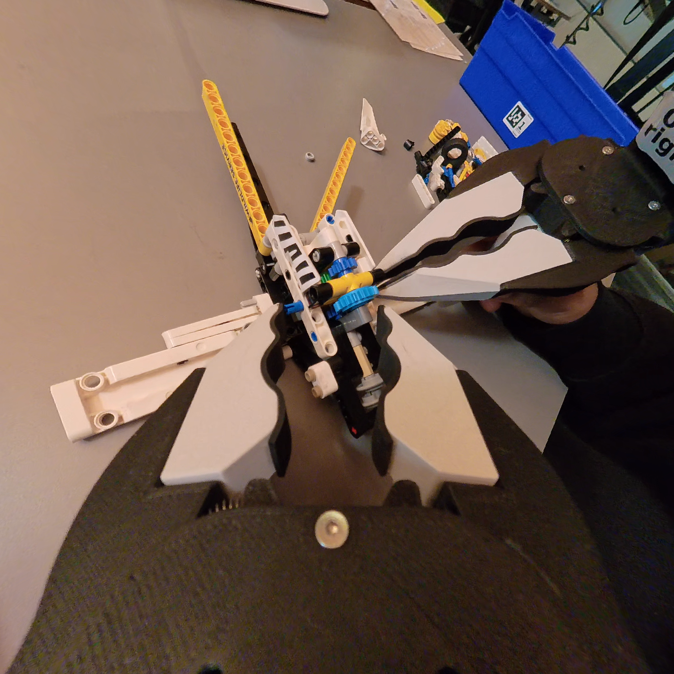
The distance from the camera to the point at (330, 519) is 5cm.
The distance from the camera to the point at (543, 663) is 4cm.
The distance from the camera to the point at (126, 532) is 5cm.
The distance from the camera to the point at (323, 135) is 27cm.
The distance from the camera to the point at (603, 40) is 403cm.
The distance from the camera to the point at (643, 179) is 15cm.
